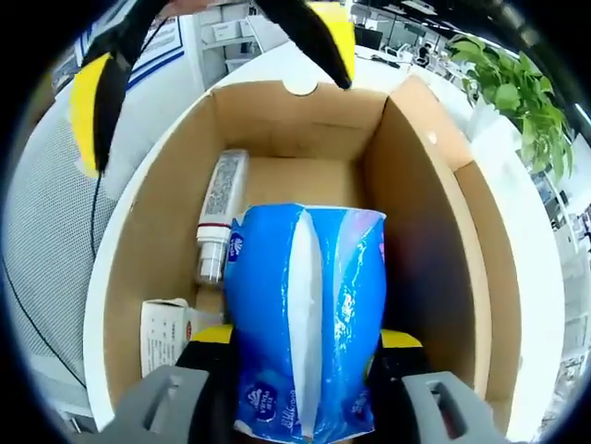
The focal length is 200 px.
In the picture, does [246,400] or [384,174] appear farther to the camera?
[384,174]

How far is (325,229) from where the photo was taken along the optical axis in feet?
0.298

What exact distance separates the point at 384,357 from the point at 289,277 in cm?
5.6

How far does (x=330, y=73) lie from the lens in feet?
0.211

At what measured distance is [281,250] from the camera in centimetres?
8.6

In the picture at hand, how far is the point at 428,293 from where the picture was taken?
0.085 metres

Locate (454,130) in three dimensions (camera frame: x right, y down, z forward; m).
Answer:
(0.160, -0.115, 0.138)

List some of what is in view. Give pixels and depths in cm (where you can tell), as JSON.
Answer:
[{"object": "open shoe box", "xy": [420, 231], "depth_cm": 9.8}, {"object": "potted plant", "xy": [519, 92]}, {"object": "bottle", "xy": [218, 215], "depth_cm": 13.0}, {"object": "tissue pack", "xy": [303, 319], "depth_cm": 7.5}, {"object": "white carton", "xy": [164, 335], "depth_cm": 6.3}, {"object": "open cardboard box", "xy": [166, 203], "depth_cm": 9.4}]

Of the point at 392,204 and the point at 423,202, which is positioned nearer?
the point at 423,202

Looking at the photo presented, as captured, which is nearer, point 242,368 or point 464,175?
point 242,368

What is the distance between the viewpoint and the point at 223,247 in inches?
4.95

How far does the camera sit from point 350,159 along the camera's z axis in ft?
0.623

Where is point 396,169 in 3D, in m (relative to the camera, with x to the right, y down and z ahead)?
(0.065, -0.049, 0.123)

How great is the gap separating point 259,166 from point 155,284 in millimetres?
144

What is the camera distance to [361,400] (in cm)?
6.4

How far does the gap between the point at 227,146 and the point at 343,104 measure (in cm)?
11.8

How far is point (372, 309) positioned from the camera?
0.081 metres

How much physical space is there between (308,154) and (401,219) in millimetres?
116
